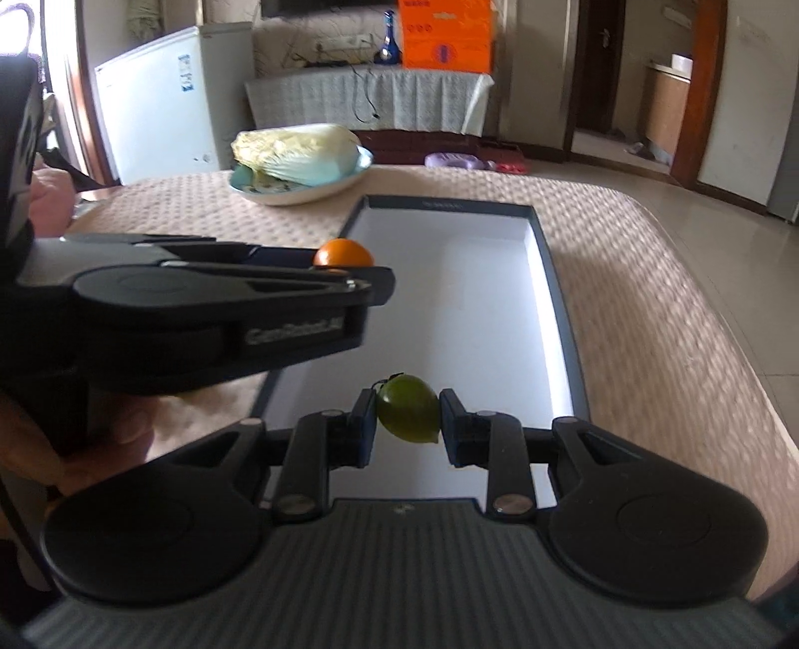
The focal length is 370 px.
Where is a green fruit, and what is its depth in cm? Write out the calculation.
Pixel: (409, 413)
Opposite edges: (408, 374), (408, 441)
Span in the image = 441 - 374 = 67 px
Real span ≈ 2.6 cm
Distance from the camera = focal length * real span / span in the image = 370 * 2.6 / 67 = 14.4 cm
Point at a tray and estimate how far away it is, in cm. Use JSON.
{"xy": [475, 318], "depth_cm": 28.3}
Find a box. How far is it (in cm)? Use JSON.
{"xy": [445, 34], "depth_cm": 130.6}
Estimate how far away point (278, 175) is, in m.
0.462
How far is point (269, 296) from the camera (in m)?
0.084
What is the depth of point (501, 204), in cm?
34.9
